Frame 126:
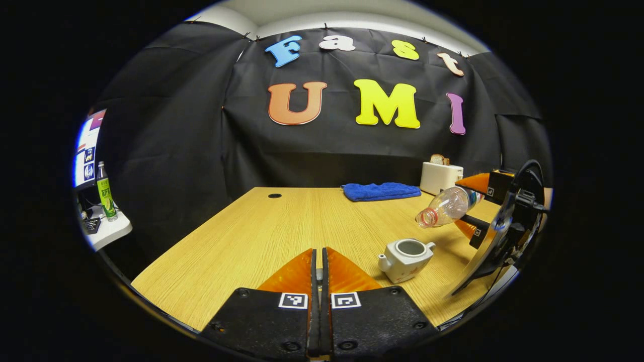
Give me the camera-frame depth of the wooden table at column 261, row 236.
approximately 31.4 cm
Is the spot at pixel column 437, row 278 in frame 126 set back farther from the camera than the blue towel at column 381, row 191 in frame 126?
no
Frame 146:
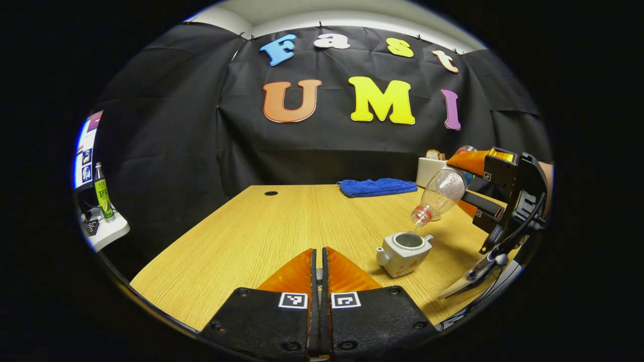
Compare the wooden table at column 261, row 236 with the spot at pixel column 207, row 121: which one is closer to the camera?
the wooden table at column 261, row 236
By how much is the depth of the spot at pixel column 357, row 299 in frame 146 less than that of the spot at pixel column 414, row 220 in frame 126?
32.1 cm
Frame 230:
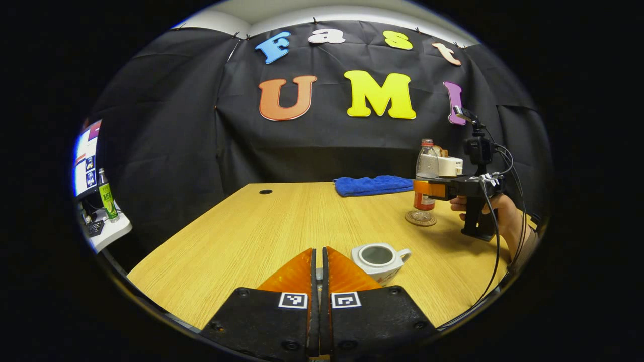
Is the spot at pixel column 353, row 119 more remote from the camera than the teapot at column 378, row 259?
yes
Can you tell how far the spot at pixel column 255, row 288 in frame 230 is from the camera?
approximately 16.5 cm
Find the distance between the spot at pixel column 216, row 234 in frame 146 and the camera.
approximately 28.1 cm
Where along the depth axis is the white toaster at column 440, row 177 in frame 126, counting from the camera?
approximately 54.6 cm
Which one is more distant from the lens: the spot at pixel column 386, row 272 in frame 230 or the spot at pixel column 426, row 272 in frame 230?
the spot at pixel column 426, row 272 in frame 230
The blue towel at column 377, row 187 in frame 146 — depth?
approximately 59.1 cm
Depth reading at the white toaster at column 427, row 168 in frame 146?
approximately 61.6 cm
